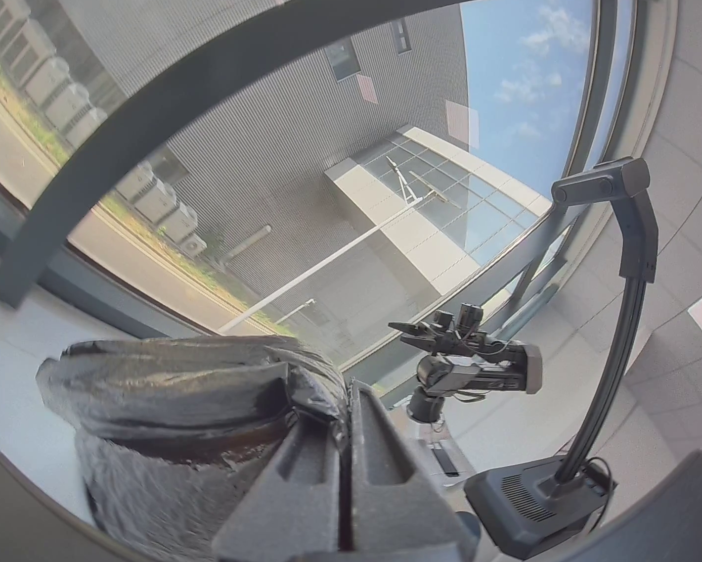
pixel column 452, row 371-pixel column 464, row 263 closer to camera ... pixel column 452, row 371
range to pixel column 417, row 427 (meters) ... 0.56
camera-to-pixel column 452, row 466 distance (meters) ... 0.46
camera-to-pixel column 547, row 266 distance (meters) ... 2.79
